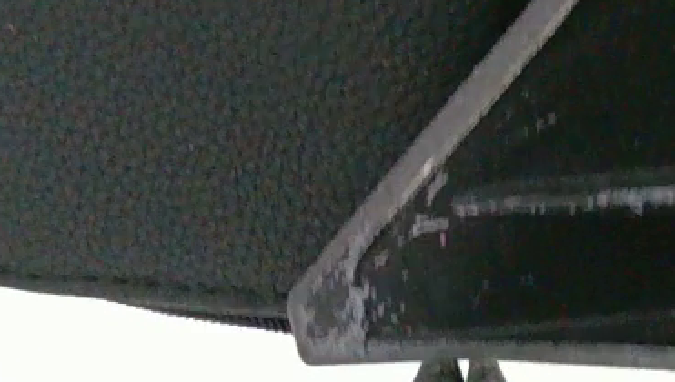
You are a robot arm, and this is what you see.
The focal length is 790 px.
What's the depth to the surface at (90, 311) (centimeters)? Round it. Tell me briefly.

Close to 20cm.

the depth at the surface at (339, 182) (centimeters)? Round it. Tell me briefly.

Approximately 12cm.

What's the camera's distance to the surface at (632, 166) (centimeters)? Round it. Answer in a sentence.

It's 10cm away.

Depth to the surface at (350, 46), please. (Unit: centimeters) Round it. Answer in a sentence.

I'd estimate 12cm.

Which one is less deep in the scene, the surface at (526, 195) or the surface at (110, 91)? Answer in a sentence.

The surface at (526, 195) is the nearer one.

